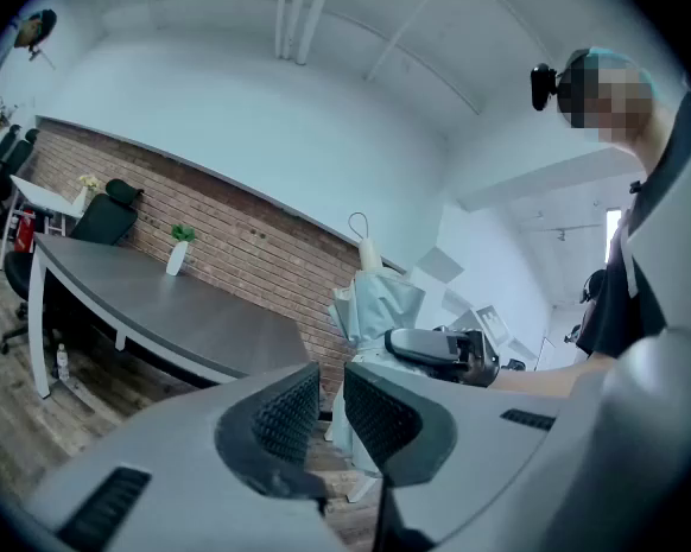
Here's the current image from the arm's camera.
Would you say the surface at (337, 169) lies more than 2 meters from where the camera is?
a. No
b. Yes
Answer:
a
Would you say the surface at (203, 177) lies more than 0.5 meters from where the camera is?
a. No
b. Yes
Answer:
b
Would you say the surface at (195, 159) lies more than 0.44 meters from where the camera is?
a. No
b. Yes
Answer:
b
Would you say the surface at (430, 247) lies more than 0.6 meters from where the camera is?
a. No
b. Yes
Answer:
b
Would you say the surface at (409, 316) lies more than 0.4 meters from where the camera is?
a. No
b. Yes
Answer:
a
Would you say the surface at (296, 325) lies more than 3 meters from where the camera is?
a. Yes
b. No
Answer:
b
